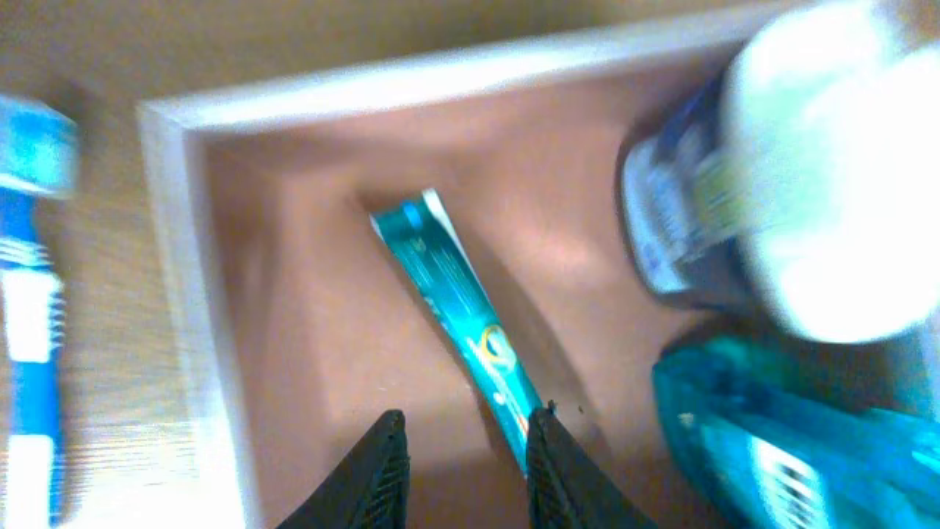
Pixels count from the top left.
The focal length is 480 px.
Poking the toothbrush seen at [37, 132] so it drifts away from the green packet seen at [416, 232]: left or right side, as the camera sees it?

right

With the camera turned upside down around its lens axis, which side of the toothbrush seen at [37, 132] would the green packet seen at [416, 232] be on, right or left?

left

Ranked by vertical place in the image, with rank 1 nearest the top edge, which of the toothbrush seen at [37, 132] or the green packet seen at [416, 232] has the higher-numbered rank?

the green packet

